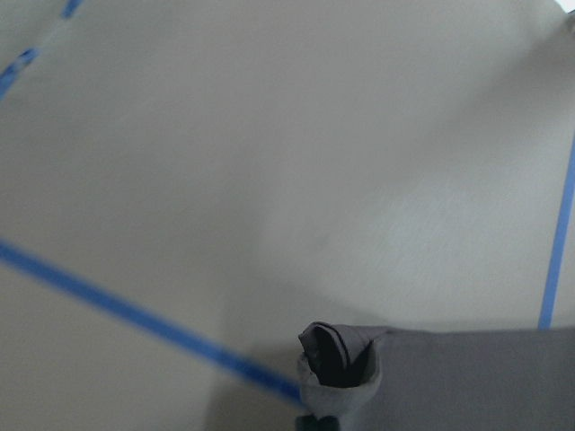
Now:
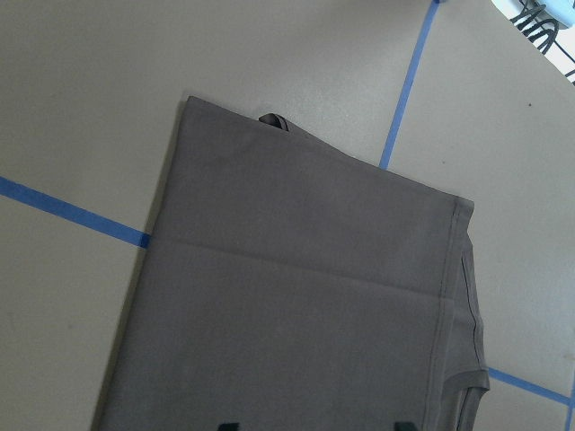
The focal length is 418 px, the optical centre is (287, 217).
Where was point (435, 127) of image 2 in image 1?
out of view
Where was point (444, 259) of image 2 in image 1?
out of view
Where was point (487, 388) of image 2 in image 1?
out of view
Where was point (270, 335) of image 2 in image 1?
out of view
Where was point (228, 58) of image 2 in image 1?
[388, 124]
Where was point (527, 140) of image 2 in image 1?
out of view
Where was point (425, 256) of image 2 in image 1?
out of view
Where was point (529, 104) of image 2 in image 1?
out of view
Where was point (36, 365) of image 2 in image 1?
out of view
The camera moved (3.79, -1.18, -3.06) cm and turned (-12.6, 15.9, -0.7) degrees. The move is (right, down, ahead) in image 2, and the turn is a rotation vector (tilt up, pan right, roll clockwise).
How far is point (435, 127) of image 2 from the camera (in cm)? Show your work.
In image 1: out of view, so can't triangulate
Depth ≈ 44.0 cm
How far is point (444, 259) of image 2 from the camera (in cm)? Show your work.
In image 1: out of view, so can't triangulate
Depth ≈ 43.8 cm
